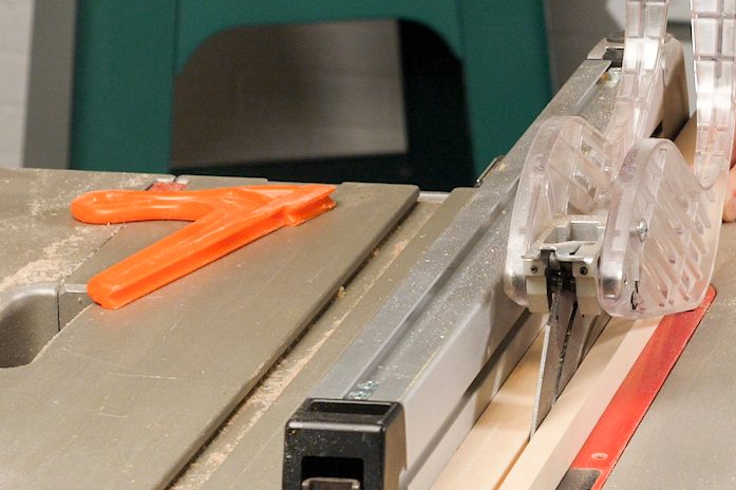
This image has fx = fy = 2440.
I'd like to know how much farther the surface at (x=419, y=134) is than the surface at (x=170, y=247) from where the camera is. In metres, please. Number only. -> 1.44
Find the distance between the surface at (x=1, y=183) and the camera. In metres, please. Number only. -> 1.77
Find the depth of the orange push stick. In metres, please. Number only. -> 1.64
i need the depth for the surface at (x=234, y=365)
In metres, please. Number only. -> 1.50
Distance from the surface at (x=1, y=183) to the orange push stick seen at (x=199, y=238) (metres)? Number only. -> 0.21
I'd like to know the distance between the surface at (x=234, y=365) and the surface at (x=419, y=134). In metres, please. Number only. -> 1.58
